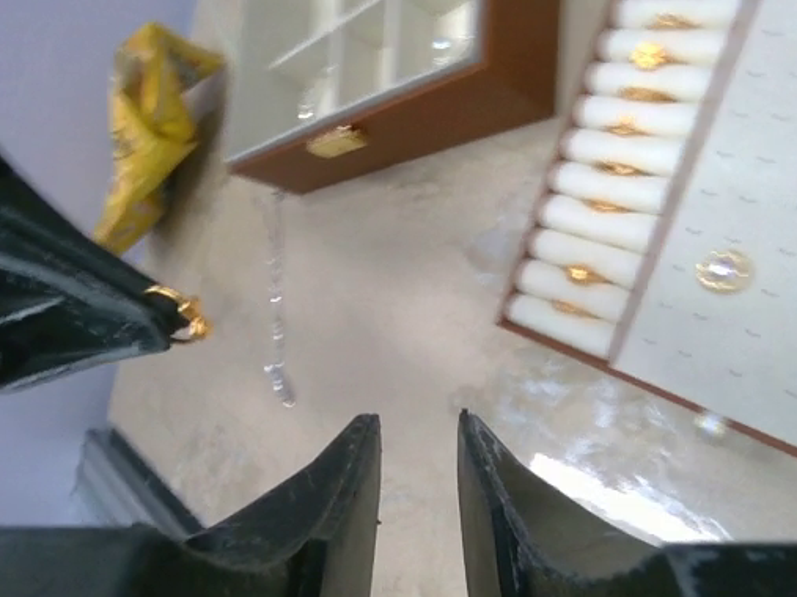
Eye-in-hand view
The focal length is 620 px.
Relative to where the hand is now, is the jewelry tray near (739, 99) left or right? Right.
What's the straight-line gap from fingertip to the wooden box near (374, 65) in mm? Around 323 mm, I'd say.
In the approach direction, what's the distance between the fingertips and the jewelry tray near (739, 99) in mm? Something like 128 mm.
